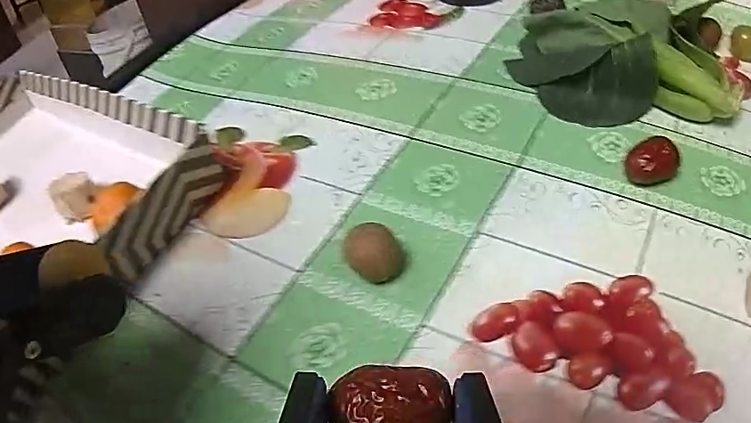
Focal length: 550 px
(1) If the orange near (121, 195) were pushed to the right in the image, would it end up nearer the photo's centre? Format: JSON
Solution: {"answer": "yes"}
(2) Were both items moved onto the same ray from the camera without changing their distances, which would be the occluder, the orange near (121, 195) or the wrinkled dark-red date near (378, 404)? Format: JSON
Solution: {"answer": "the wrinkled dark-red date"}
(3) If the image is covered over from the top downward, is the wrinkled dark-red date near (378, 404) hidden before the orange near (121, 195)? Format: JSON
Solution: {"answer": "no"}
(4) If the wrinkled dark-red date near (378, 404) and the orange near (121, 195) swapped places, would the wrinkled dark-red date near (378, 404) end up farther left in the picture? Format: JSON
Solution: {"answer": "yes"}
